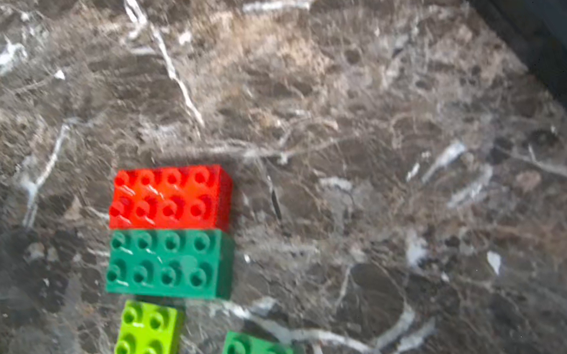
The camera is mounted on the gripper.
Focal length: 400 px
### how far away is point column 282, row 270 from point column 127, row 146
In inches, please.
5.0 in.

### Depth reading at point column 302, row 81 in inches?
9.1 in.

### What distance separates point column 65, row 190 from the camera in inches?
9.7 in.

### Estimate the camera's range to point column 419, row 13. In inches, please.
8.9 in.

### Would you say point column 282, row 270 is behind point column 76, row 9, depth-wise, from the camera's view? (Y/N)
N.

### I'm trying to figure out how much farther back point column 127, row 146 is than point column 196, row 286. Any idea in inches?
2.6 in.

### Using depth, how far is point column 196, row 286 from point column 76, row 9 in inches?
9.2 in.

